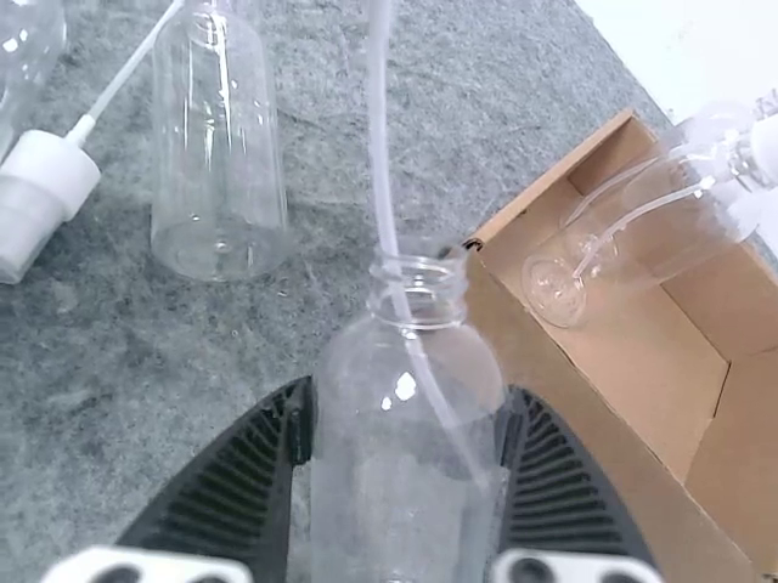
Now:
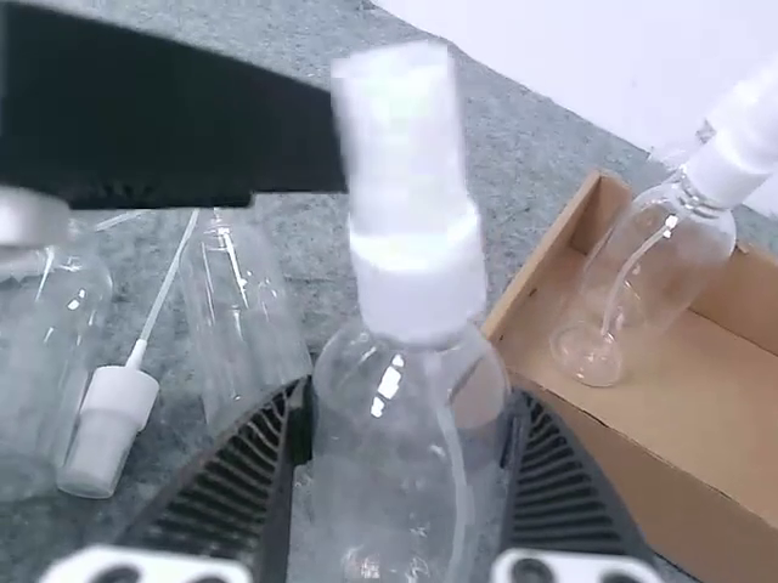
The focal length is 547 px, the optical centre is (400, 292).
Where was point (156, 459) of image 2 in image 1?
[79, 259]
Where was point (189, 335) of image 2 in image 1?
[145, 132]
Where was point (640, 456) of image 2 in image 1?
[593, 401]
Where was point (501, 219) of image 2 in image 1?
[510, 127]
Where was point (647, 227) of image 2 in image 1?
[680, 181]
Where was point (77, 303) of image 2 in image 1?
[15, 44]
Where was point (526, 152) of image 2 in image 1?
[554, 67]
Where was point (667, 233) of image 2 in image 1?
[698, 193]
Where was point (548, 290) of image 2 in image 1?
[536, 217]
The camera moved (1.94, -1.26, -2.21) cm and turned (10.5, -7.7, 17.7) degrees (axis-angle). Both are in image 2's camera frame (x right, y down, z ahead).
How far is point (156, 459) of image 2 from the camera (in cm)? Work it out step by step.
Match in image 1: (79, 259)
Lens distortion: small
Corrected for the turn = (79, 259) rotated by (-10.5, 7.7, -17.7) degrees = (185, 441)
Shift in x = 185 - 156 = 29 px
Pixels from centre = 185 - 400 = -215 px
Depth = (focal length · move right - pixels from centre · move ahead) / shift = (547 · 1.94 - (-215) · (-2.21)) / 29 = (1061.18 - 475.15) / 29 = 586.03 / 29 = 20.2 cm
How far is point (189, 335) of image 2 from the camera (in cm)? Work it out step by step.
Match in image 1: (145, 132)
Lens distortion: small
Corrected for the turn = (145, 132) rotated by (-10.5, 7.7, -17.7) degrees = (215, 307)
Shift in y = 307 - 335 = -28 px
Pixels from centre = 307 - 292 = 15 px
Depth = (focal length · move down - pixels from centre · move ahead) / shift = (547 · (-1.26) - 15 · (-2.21)) / (-28) = (-689.22 - (-33.15)) / (-28) = -656.07 / (-28) = 23.4 cm
